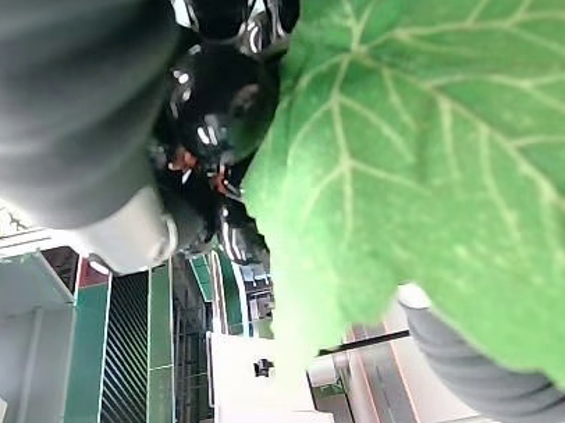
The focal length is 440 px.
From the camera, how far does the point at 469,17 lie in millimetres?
67

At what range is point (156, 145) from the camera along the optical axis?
96 mm

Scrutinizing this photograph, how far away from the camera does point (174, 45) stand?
67 millimetres

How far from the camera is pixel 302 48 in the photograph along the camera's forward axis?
0.251 ft

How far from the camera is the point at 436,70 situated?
0.066 metres

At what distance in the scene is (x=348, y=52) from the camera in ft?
0.239

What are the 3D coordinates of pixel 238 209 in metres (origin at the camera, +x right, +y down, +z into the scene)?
(-0.011, -0.001, 0.108)

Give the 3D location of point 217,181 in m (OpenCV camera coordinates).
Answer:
(-0.016, -0.007, 0.105)

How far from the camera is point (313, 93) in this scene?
74 mm

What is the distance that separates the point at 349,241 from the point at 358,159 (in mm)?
13

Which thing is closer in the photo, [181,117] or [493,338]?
[493,338]

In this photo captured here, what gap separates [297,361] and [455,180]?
0.146ft

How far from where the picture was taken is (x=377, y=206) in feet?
0.224

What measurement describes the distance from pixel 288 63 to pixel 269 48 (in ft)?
0.050

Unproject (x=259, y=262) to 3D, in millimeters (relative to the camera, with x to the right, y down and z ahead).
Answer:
(-6, 13, 114)

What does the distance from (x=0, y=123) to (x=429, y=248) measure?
61 mm

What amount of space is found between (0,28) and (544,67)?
0.218ft

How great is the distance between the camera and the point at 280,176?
0.260 feet

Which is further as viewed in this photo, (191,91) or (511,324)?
(191,91)
